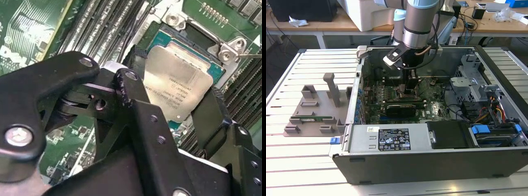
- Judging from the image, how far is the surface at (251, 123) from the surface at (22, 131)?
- 18.2 cm
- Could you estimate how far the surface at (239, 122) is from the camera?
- 19.7 cm
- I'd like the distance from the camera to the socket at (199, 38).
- 17.0 cm
